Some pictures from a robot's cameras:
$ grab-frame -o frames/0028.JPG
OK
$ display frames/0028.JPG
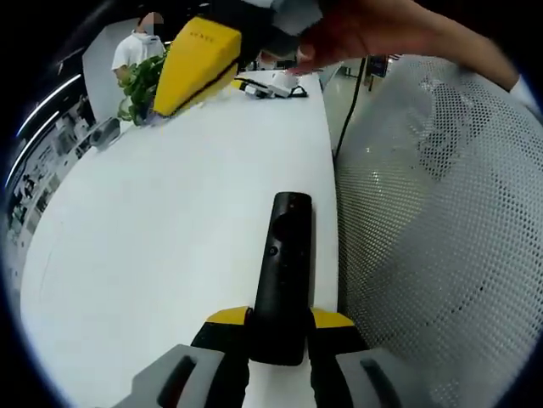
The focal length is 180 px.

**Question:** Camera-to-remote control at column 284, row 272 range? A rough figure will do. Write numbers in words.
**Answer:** Eleven centimetres.

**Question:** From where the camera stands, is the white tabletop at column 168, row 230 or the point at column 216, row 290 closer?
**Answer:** The point at column 216, row 290.

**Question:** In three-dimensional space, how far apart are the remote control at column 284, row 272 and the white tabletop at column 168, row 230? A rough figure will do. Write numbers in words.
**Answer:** Fourteen centimetres.

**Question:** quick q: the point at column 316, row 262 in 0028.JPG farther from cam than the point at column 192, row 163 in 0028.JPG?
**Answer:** No.

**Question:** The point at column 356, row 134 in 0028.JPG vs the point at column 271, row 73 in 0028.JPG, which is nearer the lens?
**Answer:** The point at column 356, row 134 in 0028.JPG.

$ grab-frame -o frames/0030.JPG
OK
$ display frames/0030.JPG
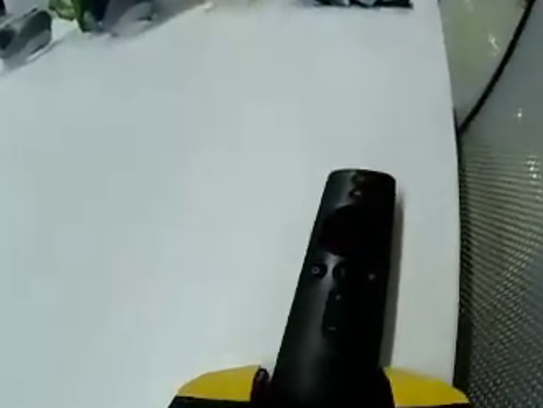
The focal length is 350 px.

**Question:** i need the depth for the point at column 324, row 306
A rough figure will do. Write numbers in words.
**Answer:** Eleven centimetres.

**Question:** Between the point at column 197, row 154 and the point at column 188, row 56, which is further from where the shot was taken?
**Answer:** The point at column 188, row 56.

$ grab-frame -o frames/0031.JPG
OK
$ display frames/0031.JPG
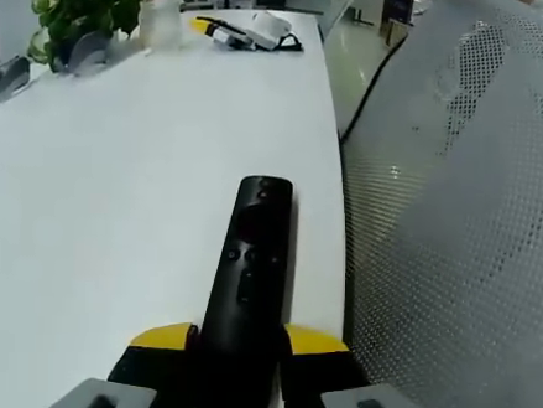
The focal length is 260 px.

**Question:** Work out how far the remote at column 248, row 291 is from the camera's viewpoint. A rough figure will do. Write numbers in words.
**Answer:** Eleven centimetres.

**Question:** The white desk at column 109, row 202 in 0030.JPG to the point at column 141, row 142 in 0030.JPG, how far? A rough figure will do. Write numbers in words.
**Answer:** Six centimetres.

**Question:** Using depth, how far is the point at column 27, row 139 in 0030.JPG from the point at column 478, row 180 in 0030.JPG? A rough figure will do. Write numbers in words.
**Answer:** Thirty-nine centimetres.

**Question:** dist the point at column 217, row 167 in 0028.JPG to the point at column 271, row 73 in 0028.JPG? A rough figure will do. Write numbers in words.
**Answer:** Ninety-three centimetres.

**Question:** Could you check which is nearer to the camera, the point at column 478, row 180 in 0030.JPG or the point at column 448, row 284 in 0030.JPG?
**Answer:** The point at column 448, row 284 in 0030.JPG.

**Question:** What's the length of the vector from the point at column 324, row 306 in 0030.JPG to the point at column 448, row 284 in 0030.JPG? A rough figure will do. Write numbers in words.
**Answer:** Seven centimetres.

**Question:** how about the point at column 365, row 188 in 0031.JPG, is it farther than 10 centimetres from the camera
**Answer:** Yes.

